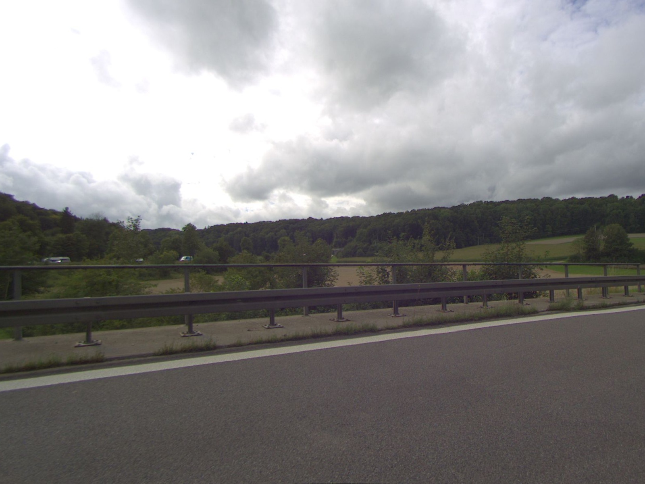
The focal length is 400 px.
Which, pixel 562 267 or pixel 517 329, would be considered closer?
pixel 517 329

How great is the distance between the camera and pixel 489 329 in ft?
21.8

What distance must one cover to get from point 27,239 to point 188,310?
68940 millimetres

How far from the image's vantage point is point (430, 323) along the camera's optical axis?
23.4 ft

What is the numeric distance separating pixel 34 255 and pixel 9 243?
484 cm

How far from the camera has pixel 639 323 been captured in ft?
24.4

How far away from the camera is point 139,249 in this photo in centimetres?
3255

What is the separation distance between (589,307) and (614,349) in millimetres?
4403

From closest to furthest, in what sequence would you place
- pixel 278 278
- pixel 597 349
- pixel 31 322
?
pixel 31 322, pixel 597 349, pixel 278 278

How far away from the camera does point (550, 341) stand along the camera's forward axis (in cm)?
588

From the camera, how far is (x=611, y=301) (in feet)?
33.6

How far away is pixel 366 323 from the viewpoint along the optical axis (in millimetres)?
6745

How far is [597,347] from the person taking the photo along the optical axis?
219 inches

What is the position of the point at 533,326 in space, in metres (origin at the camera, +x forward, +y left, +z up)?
(6.94, -3.82, -1.46)

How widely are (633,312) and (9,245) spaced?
229 feet

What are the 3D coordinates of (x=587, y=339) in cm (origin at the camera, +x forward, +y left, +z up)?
(616, -430, -151)

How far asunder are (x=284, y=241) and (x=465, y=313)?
41.0 feet

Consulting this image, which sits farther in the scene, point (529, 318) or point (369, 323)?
point (529, 318)

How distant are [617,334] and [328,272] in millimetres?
12781

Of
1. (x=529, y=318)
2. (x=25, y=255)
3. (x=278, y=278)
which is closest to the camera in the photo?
(x=529, y=318)

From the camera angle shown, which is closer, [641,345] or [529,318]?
[641,345]

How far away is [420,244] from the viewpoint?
1643 centimetres

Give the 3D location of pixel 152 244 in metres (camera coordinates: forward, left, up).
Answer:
(33.17, 13.73, -0.17)
